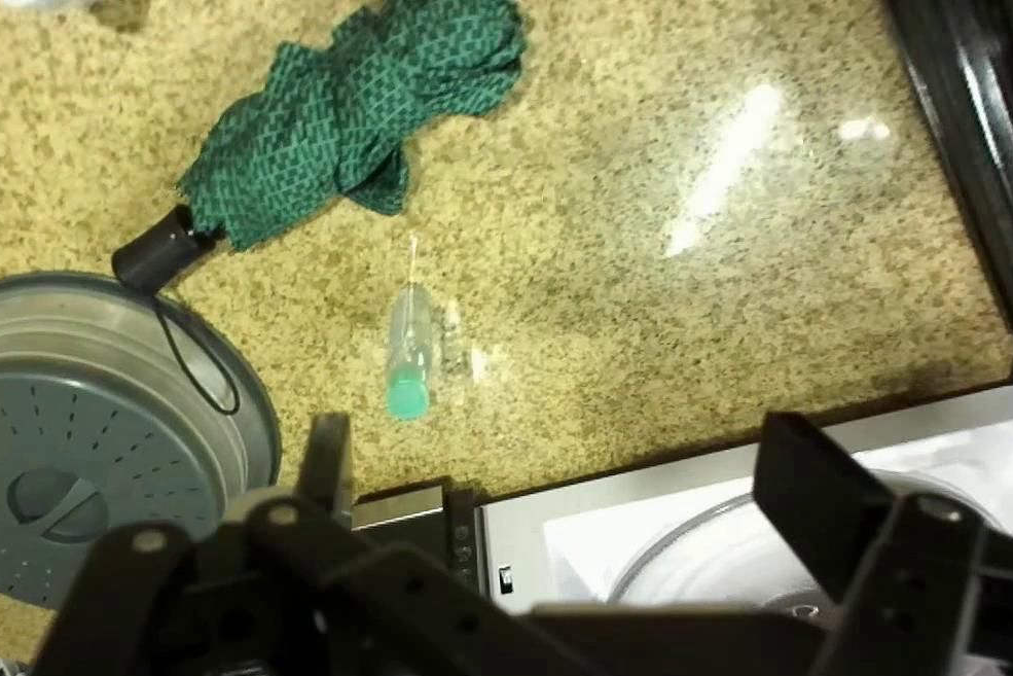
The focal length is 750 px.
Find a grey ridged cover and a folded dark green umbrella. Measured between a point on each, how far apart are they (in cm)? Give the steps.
Grey ridged cover: pixel (57, 474), depth ≈ 48.9 cm
Folded dark green umbrella: pixel (354, 114), depth ≈ 38.6 cm
Difference in the image plane ≈ 28.3 cm
Depth difference = 48.9 - 38.6 = 10.3 cm
Straight-line distance = sqrt(difference in the image plane^2 + depth difference^2) = sqrt(28.3^2 + 10.3^2) = 30.1 cm
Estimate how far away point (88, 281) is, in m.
0.495
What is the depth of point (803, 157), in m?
0.454
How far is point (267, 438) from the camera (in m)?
0.553
